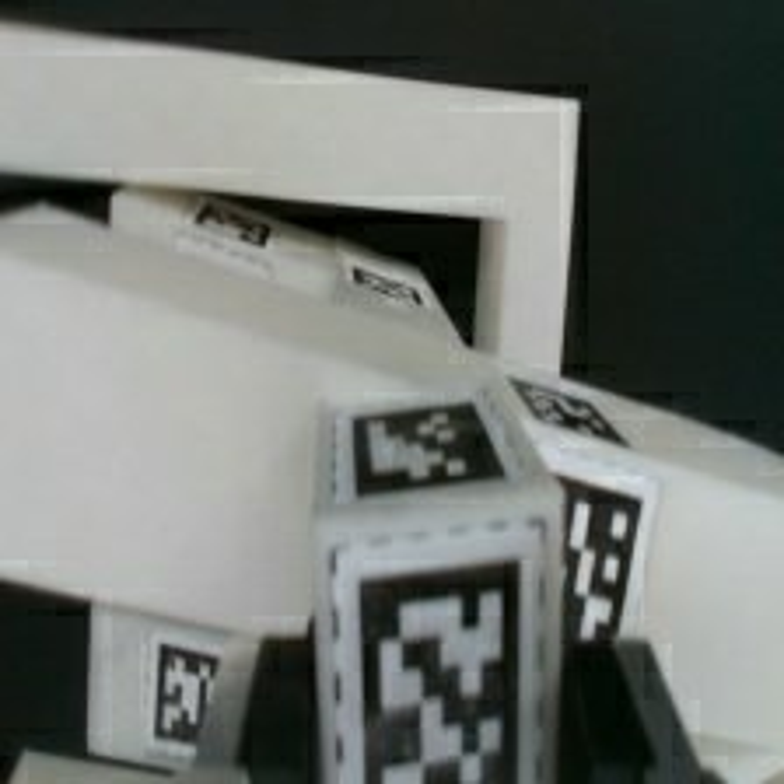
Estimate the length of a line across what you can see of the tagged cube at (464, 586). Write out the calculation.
Physical size ≈ 3.0 cm
Opposite edges: (320, 586), (558, 586)
Size in the image = 558 - 320 = 238 px
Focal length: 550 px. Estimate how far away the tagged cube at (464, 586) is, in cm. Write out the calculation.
Distance = focal length · physical size / size in the image = 550 · 3.0 / 238 = 6.9 cm
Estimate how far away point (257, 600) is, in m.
0.101
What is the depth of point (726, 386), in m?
0.215
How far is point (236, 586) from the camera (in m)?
0.100
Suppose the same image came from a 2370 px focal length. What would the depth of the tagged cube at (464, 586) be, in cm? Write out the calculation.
Distance = focal length · physical size / size in the image = 2370 · 3.0 / 238 = 29.9 cm
